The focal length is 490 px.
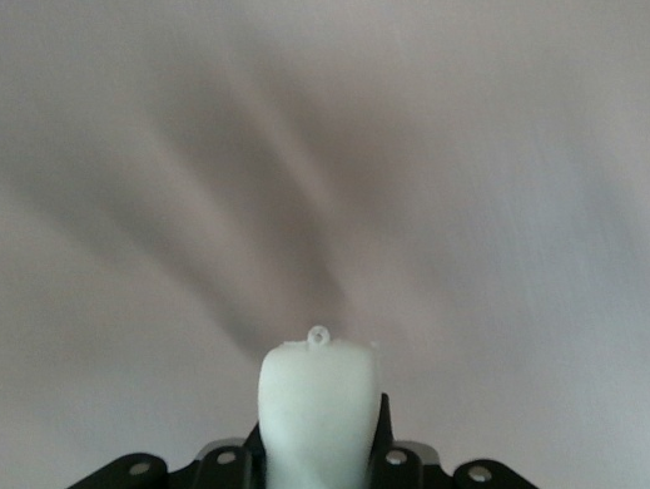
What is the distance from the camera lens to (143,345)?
0.653ft

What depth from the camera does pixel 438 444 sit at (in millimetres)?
215

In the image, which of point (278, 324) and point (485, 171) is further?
point (278, 324)

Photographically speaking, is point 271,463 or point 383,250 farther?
point 383,250

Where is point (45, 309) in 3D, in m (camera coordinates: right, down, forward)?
(-0.108, 0.025, 0.194)

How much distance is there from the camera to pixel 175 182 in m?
0.17

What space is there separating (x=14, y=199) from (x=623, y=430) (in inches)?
10.23

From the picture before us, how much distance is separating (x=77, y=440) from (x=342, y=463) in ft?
0.55

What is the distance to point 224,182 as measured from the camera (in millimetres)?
164

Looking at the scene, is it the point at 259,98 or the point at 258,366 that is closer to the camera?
the point at 259,98

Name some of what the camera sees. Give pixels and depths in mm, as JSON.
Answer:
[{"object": "bun", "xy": [316, 433], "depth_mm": 116}]

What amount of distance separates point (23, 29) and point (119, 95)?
0.099 ft

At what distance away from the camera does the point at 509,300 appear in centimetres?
17.7

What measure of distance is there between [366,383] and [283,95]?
0.09 metres

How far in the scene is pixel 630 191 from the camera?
6.07 inches

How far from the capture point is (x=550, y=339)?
184 millimetres

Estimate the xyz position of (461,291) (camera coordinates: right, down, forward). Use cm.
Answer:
(5.1, 1.7, 17.7)

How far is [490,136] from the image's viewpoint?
0.15 meters
